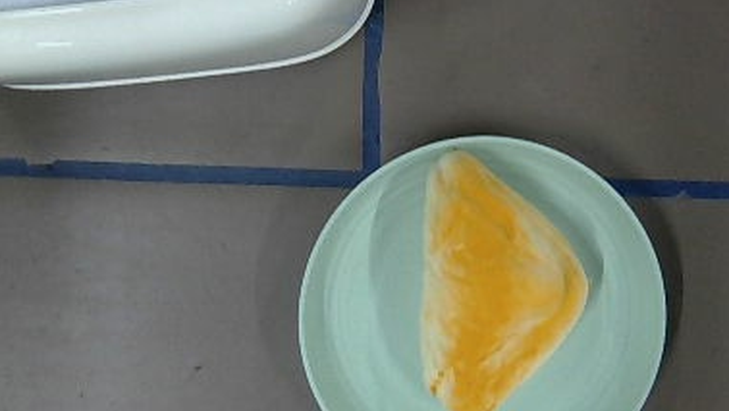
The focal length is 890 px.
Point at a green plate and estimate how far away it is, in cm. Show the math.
Location: (587, 396)
Edge pixels: (299, 318), (664, 318)
Size in pixels = 664 − 299 = 365 px
Physical size ≈ 19.9 cm
Depth = focal length × physical size / size in pixels = 890 × 19.9 / 365 = 48.5 cm
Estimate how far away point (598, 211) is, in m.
0.491
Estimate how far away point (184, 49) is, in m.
0.344
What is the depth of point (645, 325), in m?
0.493
